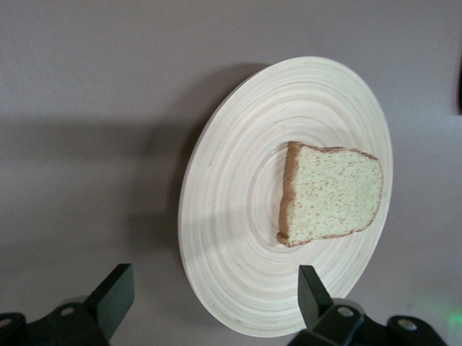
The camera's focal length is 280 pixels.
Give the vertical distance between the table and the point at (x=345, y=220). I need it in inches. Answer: It's 1.5 in up.
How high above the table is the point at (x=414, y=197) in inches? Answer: It's 0.0 in up.
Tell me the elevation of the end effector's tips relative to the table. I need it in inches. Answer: The drop is 4.5 in.
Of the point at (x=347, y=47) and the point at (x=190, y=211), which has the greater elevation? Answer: It's the point at (x=190, y=211).
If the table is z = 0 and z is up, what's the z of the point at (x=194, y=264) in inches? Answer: It's 1.5 in up.
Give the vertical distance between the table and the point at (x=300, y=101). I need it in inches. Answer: Its height is 1.0 in.
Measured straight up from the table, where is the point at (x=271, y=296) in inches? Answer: Its height is 0.9 in.
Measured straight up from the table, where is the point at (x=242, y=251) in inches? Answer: It's 0.6 in up.
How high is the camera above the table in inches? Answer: The camera is at 9.8 in.
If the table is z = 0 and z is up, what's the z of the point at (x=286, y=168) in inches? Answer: It's 0.6 in up.
